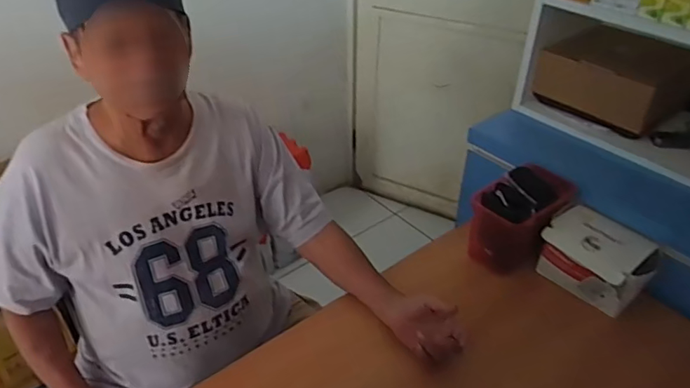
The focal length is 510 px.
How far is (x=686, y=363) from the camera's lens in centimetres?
90.2

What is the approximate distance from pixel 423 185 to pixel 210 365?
1.605m

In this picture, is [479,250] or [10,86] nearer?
[479,250]

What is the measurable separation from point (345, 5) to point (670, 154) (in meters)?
1.290

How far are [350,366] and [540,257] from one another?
423 millimetres

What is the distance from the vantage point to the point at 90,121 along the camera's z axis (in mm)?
802

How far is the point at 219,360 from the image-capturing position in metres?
0.938

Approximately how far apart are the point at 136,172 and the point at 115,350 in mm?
336

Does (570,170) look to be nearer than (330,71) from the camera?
Yes

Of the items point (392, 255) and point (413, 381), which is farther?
point (392, 255)

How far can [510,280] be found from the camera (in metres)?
1.021

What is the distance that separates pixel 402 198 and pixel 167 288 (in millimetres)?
1474

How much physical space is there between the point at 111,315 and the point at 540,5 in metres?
1.031

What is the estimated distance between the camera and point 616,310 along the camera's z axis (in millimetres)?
929

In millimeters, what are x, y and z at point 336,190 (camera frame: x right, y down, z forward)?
(-41, -17, 2421)

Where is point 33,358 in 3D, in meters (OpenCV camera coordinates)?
(-0.542, 0.287, 0.895)

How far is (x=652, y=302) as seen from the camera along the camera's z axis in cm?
92.9

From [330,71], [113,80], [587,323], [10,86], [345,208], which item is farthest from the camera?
[345,208]

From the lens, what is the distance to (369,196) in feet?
7.683

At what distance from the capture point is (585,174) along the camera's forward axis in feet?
3.906

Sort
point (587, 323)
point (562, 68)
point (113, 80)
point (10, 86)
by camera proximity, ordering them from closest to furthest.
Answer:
point (113, 80), point (587, 323), point (562, 68), point (10, 86)

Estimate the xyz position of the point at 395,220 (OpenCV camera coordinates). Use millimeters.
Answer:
(222, 118, 2286)

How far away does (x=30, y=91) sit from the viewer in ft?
4.353
